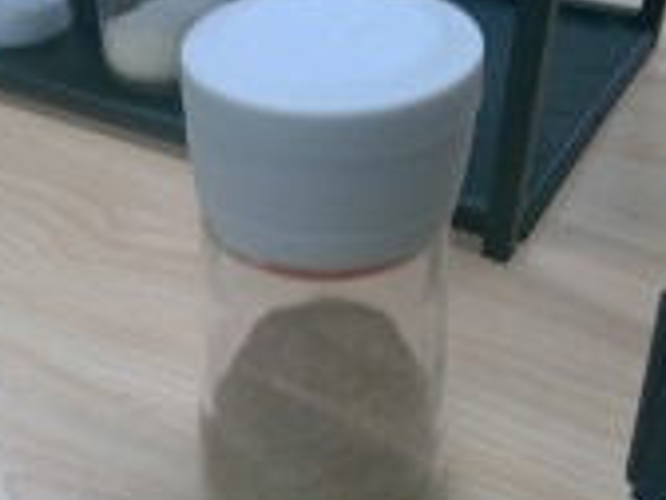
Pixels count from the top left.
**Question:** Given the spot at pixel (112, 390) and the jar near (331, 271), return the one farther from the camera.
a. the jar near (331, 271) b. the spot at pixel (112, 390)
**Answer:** b

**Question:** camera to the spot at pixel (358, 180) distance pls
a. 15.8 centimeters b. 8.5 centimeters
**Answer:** a

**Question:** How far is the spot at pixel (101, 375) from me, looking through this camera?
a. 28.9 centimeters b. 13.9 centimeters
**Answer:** a

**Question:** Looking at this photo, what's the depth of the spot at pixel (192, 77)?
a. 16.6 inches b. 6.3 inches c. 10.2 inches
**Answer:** b

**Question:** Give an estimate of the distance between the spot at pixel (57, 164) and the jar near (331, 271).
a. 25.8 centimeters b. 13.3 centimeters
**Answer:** a

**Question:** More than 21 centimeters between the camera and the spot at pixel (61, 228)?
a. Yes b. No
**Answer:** a

